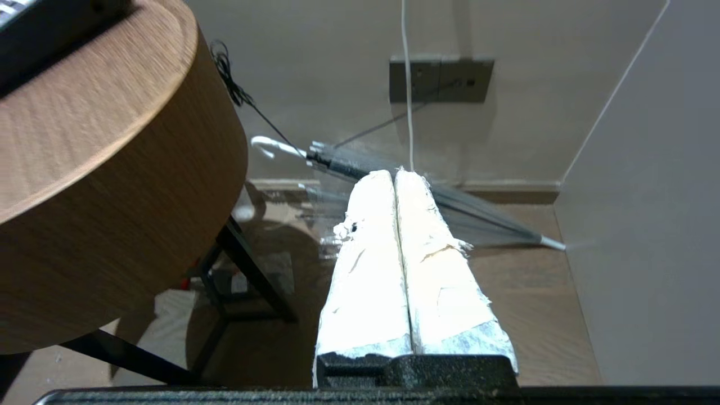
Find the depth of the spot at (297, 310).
Around 32.6 inches
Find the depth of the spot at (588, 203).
Around 28.7 inches
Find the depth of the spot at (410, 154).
Around 31.8 inches
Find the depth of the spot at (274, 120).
Around 29.1 inches
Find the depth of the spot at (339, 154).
Around 30.3 inches
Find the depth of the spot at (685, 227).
Around 18.6 inches
